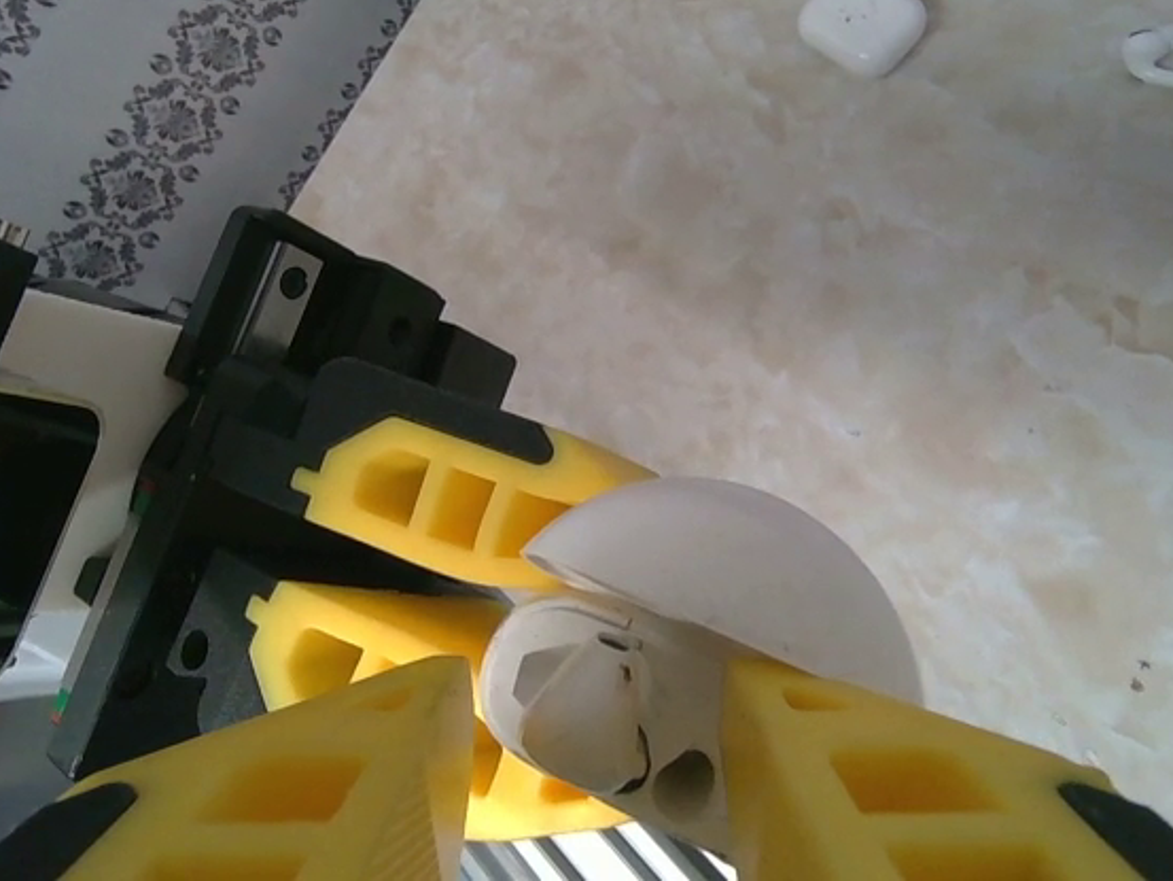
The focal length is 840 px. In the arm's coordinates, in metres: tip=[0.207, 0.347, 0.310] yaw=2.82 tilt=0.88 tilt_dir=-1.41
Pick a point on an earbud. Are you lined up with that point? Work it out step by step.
Earbud: at (1146, 47)
Going straight down, the gripper lands at: (597, 696)
Error right in the picture ≈ 0.111 m
Error up in the picture ≈ 0.246 m
Picture right, in the arm's axes = (cos(yaw), sin(yaw)) = (cos(2.82), sin(2.82)) = (-0.949, 0.316)
Picture up, in the arm's axes = (-sin(yaw), cos(yaw)) = (-0.316, -0.949)
Move = error right · picture right + error up · picture up = 0.111 · (-0.949, 0.316) + 0.246 · (-0.316, -0.949) = (-0.183, -0.198) m
Goal = tip + move = (0.207, 0.347) + (-0.183, -0.198) = (0.024, 0.149) m
Distance to move = √((-0.183)² + (-0.198)²) = 0.270 m
Lined up (within 0.02 m)? 0.270 ≥ 0.02, so no
